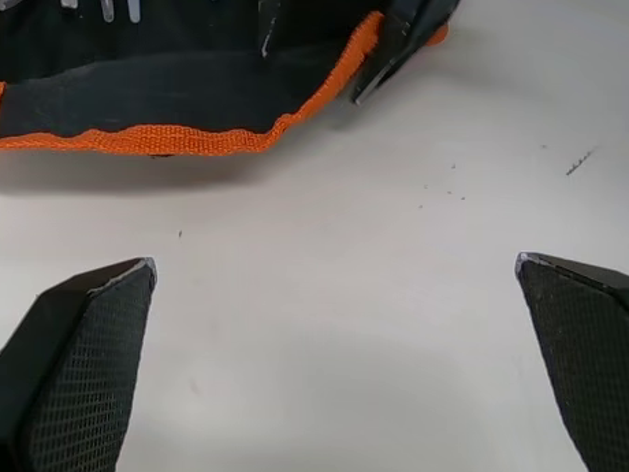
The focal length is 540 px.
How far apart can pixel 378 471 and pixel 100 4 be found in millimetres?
186

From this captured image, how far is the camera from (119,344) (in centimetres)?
8.3

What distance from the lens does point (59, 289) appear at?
0.075 meters

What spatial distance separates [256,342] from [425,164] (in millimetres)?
85

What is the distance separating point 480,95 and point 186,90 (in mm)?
108

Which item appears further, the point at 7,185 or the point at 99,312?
the point at 7,185

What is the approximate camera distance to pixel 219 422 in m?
0.143

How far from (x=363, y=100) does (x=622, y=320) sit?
0.128m

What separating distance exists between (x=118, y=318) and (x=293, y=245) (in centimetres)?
9.3

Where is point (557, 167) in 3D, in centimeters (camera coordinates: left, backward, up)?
(-8.6, -19.3, 2.4)

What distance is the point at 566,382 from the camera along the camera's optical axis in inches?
3.49

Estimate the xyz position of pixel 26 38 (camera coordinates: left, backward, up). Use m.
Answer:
(0.104, -0.186, 0.071)

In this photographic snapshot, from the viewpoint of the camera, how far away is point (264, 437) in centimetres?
14.4

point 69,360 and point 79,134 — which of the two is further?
point 79,134

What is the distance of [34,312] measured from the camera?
0.070 metres

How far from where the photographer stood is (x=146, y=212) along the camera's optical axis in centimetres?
17.2

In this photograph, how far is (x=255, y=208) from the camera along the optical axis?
6.93 inches

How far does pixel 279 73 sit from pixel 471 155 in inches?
2.89

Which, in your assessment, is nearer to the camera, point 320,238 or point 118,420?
point 118,420

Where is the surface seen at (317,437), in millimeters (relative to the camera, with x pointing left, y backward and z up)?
(-1, -145, -54)

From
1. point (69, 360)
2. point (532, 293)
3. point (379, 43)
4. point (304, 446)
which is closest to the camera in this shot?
point (69, 360)

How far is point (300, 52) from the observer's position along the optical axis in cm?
19.2

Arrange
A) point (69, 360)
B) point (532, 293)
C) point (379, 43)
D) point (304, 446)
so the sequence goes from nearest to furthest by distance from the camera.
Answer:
1. point (69, 360)
2. point (532, 293)
3. point (304, 446)
4. point (379, 43)
